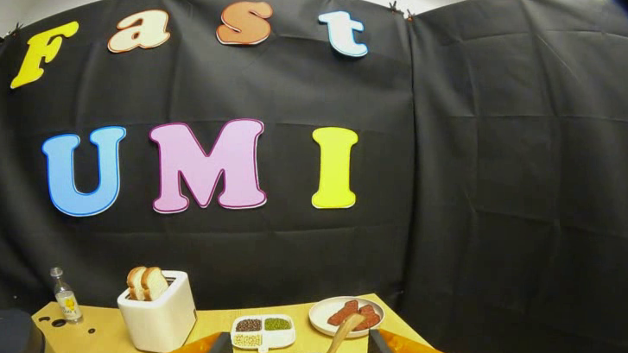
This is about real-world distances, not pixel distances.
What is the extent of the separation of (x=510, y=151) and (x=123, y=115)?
1350mm

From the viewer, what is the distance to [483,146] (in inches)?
37.00

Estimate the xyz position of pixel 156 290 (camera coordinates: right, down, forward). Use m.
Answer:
(-0.356, 0.282, 0.502)

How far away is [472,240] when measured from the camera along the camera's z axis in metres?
0.901

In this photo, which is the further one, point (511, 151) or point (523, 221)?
point (511, 151)

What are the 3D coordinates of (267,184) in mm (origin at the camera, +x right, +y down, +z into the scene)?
(-153, 28, 905)

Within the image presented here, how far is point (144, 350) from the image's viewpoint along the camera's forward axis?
436 millimetres

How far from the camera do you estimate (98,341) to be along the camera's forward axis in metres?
0.418

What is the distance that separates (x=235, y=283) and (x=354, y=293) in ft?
1.528

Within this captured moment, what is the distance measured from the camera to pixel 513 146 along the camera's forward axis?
0.830m

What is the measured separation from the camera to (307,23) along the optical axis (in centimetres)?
106.7

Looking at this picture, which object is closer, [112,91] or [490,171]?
[112,91]

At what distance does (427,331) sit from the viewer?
3.069 feet

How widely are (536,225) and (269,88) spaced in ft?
3.544

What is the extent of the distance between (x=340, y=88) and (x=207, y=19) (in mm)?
629

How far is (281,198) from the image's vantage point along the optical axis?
917 millimetres

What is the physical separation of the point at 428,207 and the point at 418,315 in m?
0.531

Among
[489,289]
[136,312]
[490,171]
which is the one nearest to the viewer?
[136,312]

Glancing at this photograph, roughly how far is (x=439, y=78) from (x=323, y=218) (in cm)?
93.3

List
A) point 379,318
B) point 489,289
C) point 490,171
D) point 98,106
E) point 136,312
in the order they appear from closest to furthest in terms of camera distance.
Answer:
1. point 136,312
2. point 379,318
3. point 98,106
4. point 489,289
5. point 490,171

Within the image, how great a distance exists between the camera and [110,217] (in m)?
0.701

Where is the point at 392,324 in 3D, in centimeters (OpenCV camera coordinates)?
(21.3, 42.6, 60.4)
